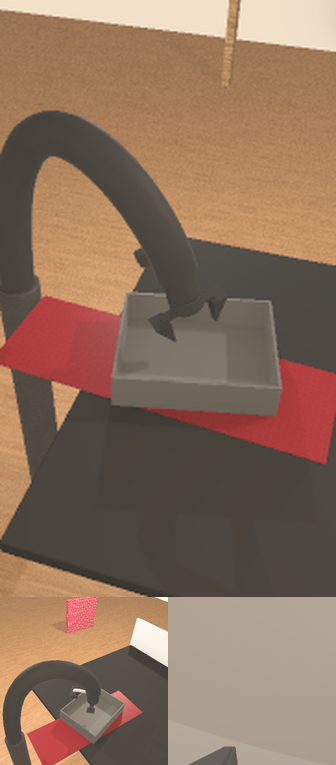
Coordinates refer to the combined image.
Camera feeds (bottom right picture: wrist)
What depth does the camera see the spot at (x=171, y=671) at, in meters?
0.191 m
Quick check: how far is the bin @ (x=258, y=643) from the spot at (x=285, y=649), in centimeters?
1.7 cm
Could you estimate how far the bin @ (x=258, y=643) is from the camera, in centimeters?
19.2 cm
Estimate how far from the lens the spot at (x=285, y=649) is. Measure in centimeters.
19.6 cm
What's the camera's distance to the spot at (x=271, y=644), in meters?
0.193 m
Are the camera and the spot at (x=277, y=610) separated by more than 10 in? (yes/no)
No
